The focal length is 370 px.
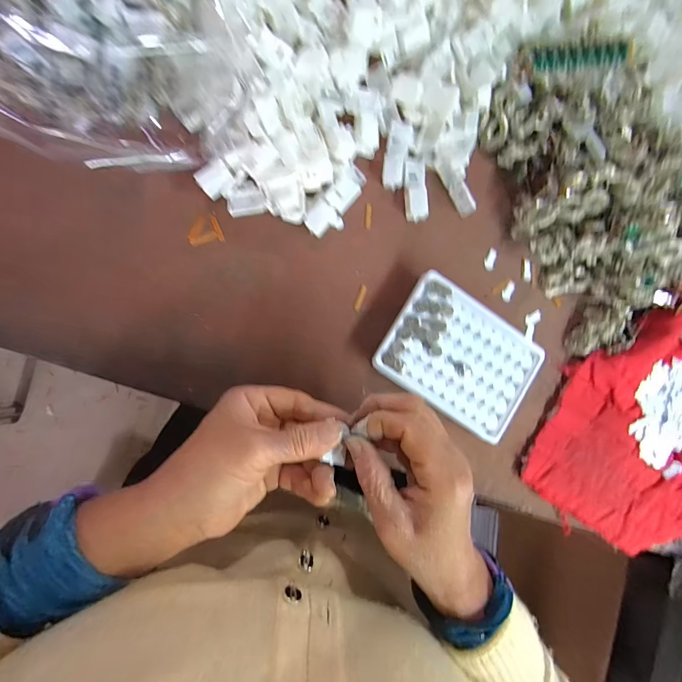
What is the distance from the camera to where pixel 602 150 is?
1.149 feet

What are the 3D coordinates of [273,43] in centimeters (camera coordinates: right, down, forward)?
(-5.3, -23.6, 29.8)

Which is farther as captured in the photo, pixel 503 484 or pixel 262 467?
pixel 503 484

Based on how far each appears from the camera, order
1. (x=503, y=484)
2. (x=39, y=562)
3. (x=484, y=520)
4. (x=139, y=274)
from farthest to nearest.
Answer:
(x=484, y=520) → (x=503, y=484) → (x=139, y=274) → (x=39, y=562)

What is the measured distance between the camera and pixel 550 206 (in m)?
0.34

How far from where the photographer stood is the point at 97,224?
0.30m

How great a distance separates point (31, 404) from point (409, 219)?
1024 millimetres

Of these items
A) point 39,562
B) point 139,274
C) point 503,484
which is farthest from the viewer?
point 503,484

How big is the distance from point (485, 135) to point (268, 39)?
0.21 meters

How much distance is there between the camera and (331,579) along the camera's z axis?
0.28 metres

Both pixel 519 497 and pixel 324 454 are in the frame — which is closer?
pixel 324 454

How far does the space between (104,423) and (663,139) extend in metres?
1.16

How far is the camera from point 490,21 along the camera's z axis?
1.109 ft

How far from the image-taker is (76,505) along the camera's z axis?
224mm

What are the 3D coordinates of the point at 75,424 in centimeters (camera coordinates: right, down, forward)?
(-66.1, 20.9, 93.2)

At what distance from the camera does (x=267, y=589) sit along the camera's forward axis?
0.23m

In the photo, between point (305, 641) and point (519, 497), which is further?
point (519, 497)

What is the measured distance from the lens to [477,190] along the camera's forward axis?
367mm

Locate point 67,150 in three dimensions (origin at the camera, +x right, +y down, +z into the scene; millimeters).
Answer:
(-182, -127, 249)

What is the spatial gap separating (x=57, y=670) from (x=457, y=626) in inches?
8.67

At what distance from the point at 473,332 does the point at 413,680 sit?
0.794 ft

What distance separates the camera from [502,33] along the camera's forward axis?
1.117 ft

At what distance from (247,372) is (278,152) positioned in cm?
17.7
